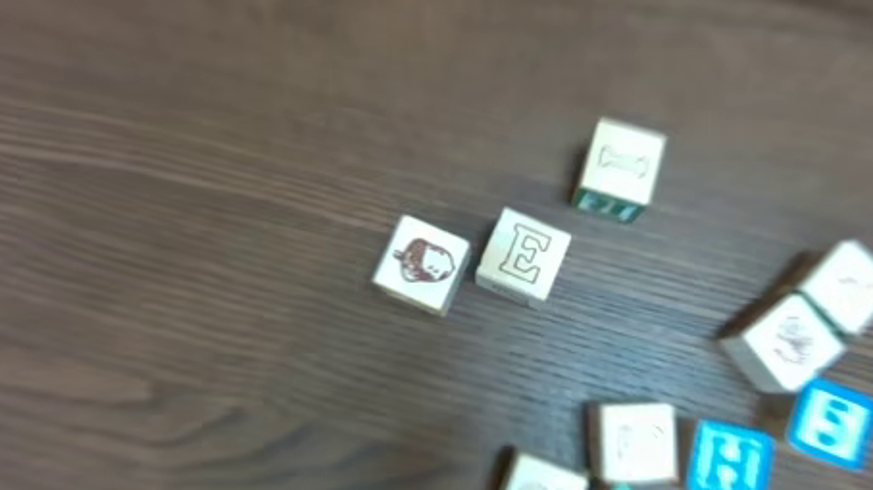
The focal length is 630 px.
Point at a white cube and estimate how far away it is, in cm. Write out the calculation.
Position in the image: (523, 254)
Edge pixels: (507, 294), (537, 222)
Apparent size = sqrt((537 - 507)^2 + (294 - 222)^2) = 78 px
Real size ≈ 3.2 cm
Depth = focal length * real size / apparent size = 630 * 3.2 / 78 = 25.8 cm
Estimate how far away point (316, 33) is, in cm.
29.0
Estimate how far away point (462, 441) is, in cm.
27.4
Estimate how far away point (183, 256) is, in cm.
27.6
